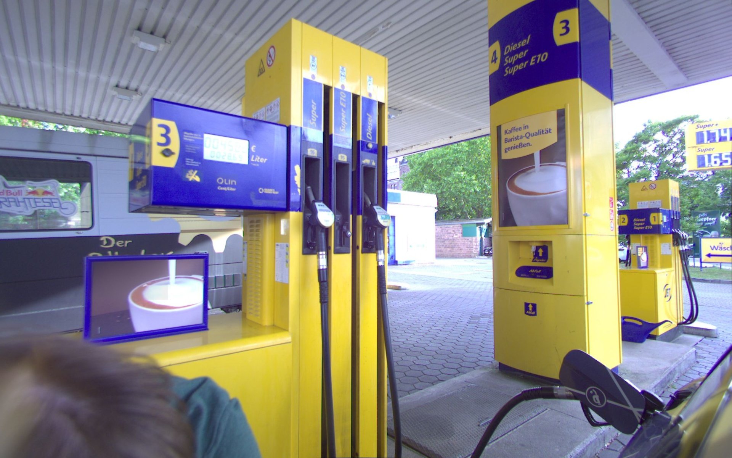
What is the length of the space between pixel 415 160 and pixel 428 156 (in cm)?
260

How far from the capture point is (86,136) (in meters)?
4.49

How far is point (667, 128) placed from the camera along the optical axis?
22160 mm

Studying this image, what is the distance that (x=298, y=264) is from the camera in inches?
847

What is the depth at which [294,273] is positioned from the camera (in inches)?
685

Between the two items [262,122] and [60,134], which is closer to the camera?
[262,122]

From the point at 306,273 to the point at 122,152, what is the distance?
13056 mm

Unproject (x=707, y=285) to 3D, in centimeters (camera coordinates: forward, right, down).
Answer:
(1404, 1285, 218)

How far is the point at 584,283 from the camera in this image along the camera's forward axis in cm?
1406

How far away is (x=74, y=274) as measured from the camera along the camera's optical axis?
4240 millimetres

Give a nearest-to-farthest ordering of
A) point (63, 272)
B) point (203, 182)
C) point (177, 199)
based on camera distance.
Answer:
point (203, 182), point (177, 199), point (63, 272)

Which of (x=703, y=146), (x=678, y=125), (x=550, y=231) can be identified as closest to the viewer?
(x=550, y=231)

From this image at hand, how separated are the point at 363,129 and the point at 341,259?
349 inches

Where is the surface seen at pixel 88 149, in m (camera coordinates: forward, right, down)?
(4.43, -3.20, -0.85)

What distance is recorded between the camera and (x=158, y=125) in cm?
132

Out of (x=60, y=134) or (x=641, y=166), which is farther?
(x=641, y=166)

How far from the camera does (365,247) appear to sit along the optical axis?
443 inches

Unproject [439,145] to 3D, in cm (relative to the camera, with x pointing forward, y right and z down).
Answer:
(1299, 268, -261)

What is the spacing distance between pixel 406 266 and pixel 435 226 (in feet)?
15.9

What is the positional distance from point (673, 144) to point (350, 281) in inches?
944

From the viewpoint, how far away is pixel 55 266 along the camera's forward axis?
412 cm

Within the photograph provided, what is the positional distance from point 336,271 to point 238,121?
9530 mm

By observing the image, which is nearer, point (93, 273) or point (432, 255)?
point (93, 273)
